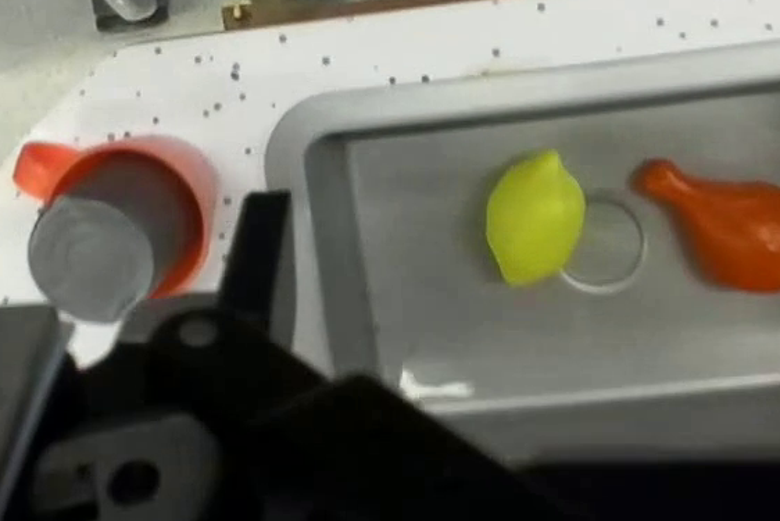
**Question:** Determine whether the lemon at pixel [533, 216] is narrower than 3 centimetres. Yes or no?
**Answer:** no

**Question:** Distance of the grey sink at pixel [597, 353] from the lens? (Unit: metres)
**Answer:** About 0.442 metres from the camera.

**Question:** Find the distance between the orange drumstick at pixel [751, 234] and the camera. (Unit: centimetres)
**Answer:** Maybe 39.8 centimetres.

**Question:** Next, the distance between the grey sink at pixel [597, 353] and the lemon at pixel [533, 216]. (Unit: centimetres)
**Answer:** Best guess: 8.5 centimetres.

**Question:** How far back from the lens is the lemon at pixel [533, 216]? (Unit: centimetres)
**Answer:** Roughly 39.7 centimetres from the viewpoint.

